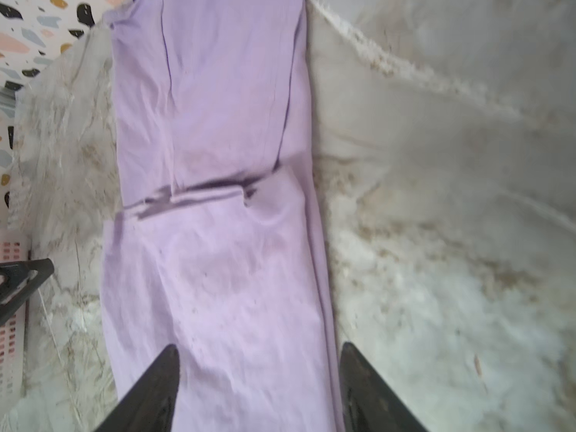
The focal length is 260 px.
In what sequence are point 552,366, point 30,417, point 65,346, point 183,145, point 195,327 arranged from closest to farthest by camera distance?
1. point 552,366
2. point 195,327
3. point 183,145
4. point 65,346
5. point 30,417

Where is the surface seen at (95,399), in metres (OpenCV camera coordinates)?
(-0.243, 0.217, 0.305)

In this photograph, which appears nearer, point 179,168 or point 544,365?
point 544,365

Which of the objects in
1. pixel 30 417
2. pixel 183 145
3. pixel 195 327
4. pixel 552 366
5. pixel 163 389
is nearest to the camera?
pixel 163 389

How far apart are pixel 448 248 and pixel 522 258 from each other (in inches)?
1.14

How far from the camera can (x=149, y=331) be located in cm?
23.6

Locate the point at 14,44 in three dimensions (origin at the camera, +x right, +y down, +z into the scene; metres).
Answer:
(-0.485, -0.287, 0.400)

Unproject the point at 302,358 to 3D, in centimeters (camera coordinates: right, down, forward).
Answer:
(0.8, 8.7, 17.4)

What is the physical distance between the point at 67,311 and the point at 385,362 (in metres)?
0.428

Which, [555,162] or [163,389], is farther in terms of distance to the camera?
[555,162]

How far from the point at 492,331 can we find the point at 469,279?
24 millimetres

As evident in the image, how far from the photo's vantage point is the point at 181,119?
0.250 m

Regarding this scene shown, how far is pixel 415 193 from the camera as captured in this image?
160 mm

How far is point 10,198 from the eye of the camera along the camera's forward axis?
49.5cm

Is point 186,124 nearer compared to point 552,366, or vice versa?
point 552,366

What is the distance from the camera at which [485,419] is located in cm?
14.3

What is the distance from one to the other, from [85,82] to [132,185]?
21.3 cm

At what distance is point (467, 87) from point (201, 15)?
9.46 inches

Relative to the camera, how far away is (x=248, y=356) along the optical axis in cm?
19.5

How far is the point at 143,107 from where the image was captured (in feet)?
0.933

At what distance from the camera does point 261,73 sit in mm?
208

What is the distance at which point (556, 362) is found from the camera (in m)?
0.133

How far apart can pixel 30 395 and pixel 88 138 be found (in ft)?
1.378
